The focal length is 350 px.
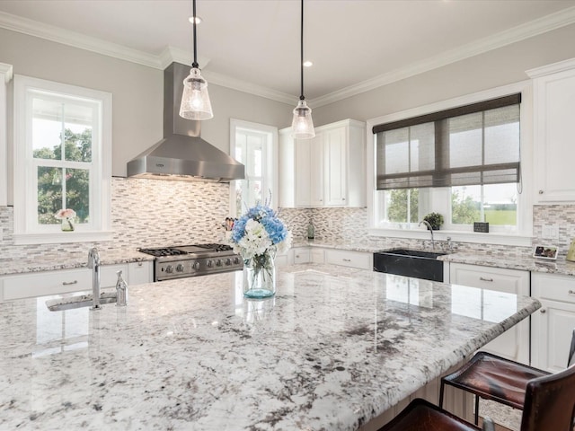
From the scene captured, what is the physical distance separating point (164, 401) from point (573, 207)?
330 cm

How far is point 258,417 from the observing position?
27.4 inches

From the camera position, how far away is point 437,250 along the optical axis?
358 centimetres

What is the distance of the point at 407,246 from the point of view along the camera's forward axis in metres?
3.88

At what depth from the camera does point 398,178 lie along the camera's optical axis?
4004mm

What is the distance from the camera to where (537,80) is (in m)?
2.74

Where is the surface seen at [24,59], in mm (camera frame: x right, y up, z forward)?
(-2226, 1321, 2980)

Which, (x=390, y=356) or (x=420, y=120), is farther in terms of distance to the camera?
(x=420, y=120)

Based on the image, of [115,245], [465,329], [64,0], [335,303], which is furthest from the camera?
[115,245]

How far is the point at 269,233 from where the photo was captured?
1504 mm

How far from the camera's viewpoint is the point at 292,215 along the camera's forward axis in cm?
491

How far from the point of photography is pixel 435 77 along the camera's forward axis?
12.0 ft

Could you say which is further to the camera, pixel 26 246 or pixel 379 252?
pixel 379 252

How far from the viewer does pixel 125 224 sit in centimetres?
348

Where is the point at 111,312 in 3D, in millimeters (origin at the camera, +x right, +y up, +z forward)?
(-699, -384, 1400)

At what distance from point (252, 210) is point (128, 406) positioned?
955 millimetres

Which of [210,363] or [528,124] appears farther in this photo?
[528,124]

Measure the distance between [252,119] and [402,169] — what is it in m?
1.93

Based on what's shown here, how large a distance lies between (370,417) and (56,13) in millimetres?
3547

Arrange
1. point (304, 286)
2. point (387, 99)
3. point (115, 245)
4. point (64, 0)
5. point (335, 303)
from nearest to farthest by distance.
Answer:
point (335, 303)
point (304, 286)
point (64, 0)
point (115, 245)
point (387, 99)

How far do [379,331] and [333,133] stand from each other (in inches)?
136

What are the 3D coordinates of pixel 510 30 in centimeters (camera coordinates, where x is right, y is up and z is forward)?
(194, 160, 305)

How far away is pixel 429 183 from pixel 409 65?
128cm
